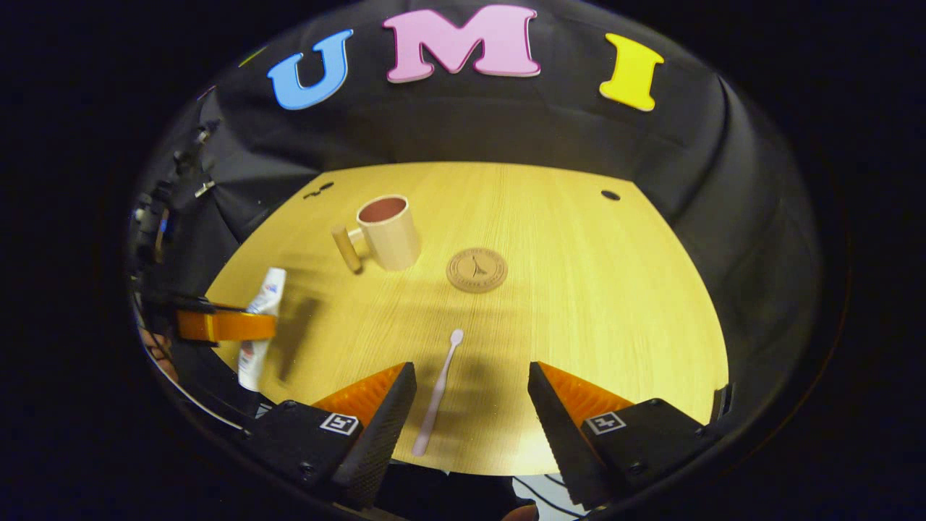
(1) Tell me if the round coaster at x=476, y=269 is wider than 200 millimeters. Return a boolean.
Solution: False
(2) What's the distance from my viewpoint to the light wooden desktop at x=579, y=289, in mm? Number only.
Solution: 300
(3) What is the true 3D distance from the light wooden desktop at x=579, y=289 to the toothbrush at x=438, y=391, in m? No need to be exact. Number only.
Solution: 0.24
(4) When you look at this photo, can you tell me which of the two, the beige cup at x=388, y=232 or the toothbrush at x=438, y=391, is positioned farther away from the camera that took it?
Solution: beige cup
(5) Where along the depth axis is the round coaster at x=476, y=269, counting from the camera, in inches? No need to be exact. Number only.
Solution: 13
